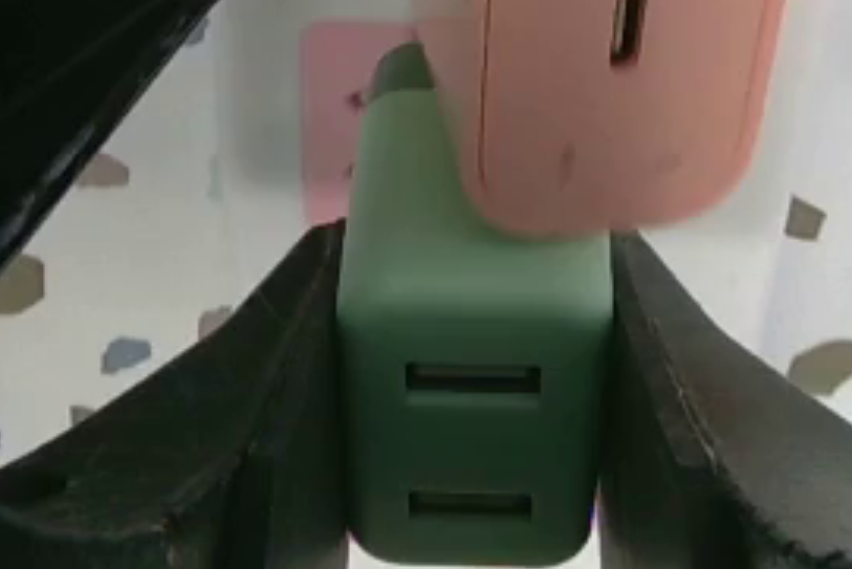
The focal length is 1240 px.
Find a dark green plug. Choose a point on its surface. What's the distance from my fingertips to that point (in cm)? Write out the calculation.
Where the fingertips would meet: pixel (475, 259), depth ≈ 14.9 cm
Dark green plug: pixel (473, 328), depth ≈ 11.0 cm
Ahead = object depth - fingertip depth = 11.0 - 14.9 = -3.9 cm
Right of the fingertips ≈ 0.0 cm
Down from the fingertips ≈ 0.1 cm
Straight-line distance = √(ahead² + right² + down²) = √((-3.9)² + 0.0² + 0.1²) = 3.9 cm
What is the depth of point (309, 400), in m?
0.092
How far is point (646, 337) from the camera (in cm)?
10.5
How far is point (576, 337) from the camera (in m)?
0.109
